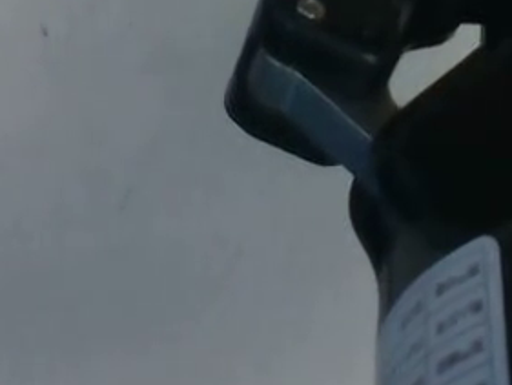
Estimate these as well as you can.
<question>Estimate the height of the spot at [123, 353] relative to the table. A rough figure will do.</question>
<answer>roughly 0 centimetres</answer>
